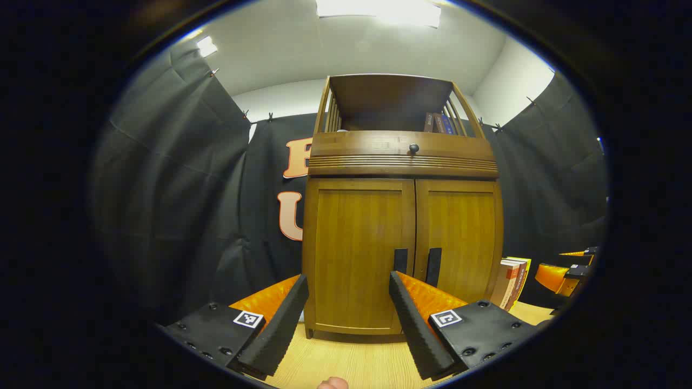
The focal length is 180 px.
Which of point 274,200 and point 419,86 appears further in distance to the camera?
point 274,200

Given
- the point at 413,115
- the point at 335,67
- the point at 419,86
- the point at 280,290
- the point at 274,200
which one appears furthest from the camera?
the point at 335,67

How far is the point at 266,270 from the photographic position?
913 mm

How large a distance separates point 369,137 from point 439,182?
0.234 meters

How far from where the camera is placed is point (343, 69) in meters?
1.732

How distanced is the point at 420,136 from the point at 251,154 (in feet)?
3.469

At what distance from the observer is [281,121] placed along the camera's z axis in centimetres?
110.9

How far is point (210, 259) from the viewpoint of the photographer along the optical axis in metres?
0.638

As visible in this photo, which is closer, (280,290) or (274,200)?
(280,290)

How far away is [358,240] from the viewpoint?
396 mm

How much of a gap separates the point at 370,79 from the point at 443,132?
16.80 inches

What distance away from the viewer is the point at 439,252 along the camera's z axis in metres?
0.335

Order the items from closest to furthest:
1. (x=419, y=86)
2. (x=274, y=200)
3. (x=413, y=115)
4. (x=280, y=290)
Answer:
1. (x=280, y=290)
2. (x=419, y=86)
3. (x=413, y=115)
4. (x=274, y=200)

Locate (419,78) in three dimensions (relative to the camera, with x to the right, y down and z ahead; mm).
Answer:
(338, -614, 545)

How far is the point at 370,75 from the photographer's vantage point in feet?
1.929

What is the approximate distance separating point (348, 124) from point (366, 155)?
0.561 m

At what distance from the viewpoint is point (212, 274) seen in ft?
2.036

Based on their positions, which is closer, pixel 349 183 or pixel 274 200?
pixel 349 183

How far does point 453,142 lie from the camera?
1.327 feet

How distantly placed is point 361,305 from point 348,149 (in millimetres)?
465

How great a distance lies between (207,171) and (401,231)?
930 millimetres

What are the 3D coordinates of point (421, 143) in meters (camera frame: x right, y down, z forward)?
(0.211, -0.169, 0.421)

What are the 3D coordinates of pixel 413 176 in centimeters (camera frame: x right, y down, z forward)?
(17.1, -6.1, 40.8)
